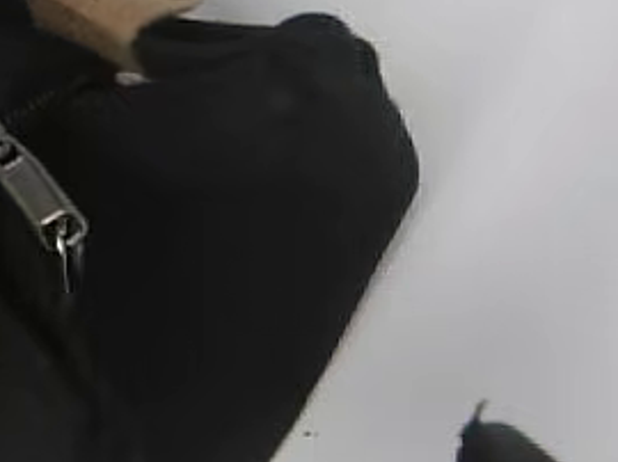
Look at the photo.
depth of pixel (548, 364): 38 cm.
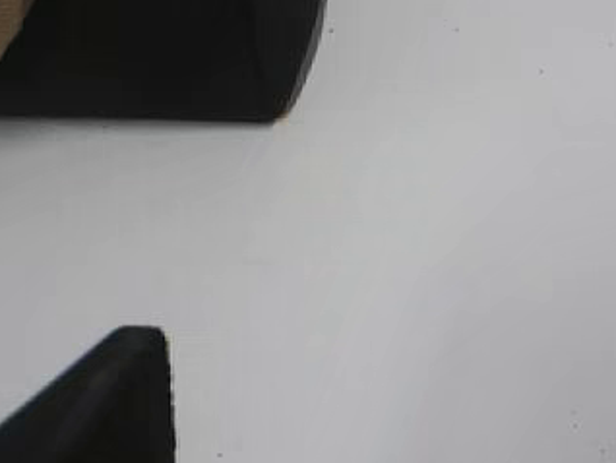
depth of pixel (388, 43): 45 cm.
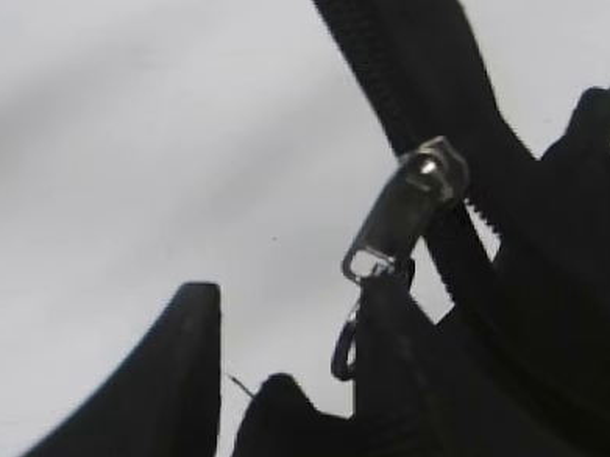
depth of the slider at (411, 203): 11 cm.
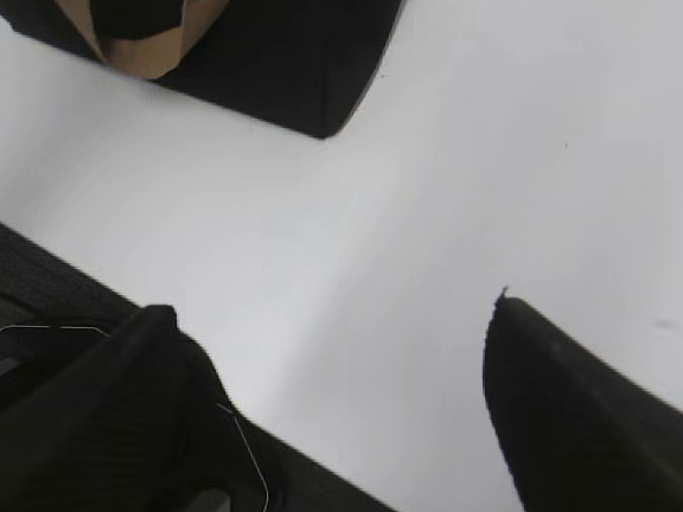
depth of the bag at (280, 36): 31 cm.
